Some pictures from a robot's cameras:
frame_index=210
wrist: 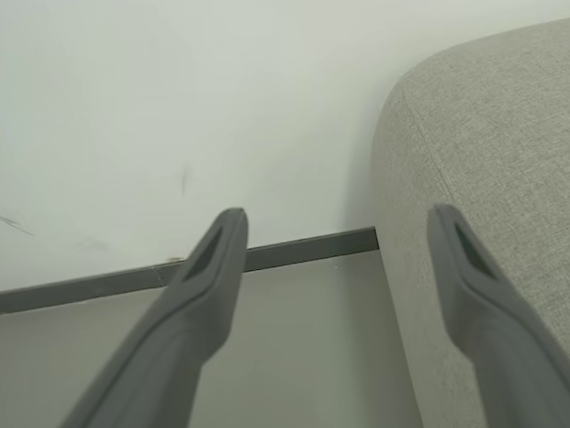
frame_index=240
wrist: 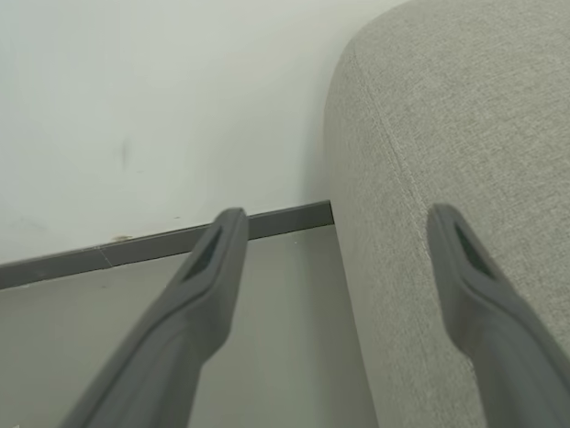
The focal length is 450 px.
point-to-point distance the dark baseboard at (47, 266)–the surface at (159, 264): 165 millimeters
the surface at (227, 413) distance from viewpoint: 506 millimeters
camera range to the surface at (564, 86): 214 millimeters
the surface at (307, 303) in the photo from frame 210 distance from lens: 650 millimeters
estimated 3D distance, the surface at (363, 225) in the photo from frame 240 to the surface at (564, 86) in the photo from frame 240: 129 millimeters
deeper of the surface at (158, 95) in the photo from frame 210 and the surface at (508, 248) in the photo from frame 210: the surface at (158, 95) in the photo from frame 210
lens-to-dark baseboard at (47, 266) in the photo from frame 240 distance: 684 millimeters
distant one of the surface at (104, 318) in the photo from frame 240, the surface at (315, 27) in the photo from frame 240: the surface at (104, 318) in the photo from frame 240
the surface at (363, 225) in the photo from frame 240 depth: 273 millimeters
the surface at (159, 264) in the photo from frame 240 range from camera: 676 millimeters
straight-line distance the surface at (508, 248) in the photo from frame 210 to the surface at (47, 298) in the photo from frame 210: 733 millimeters
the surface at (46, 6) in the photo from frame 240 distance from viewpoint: 432 millimeters
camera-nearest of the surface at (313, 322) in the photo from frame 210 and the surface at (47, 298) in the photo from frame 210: the surface at (313, 322) in the photo from frame 210
